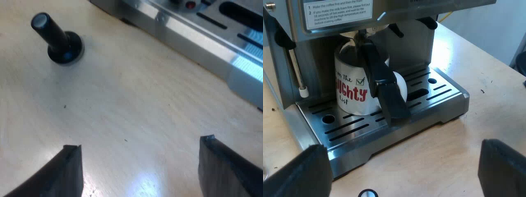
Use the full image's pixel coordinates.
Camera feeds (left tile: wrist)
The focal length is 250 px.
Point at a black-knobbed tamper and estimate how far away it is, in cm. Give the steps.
Pixel: (57, 39)
Edges: (44, 12), (72, 60)
Size in the image = √((72 − 44)² + (60 − 12)²) = 56 px
True size ≈ 7.1 cm
Depth = focal length × true size ÷ size in the image = 250 × 7.1 ÷ 56 = 31.7 cm
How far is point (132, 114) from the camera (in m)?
0.306
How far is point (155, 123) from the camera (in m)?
0.296
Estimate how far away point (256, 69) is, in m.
0.238
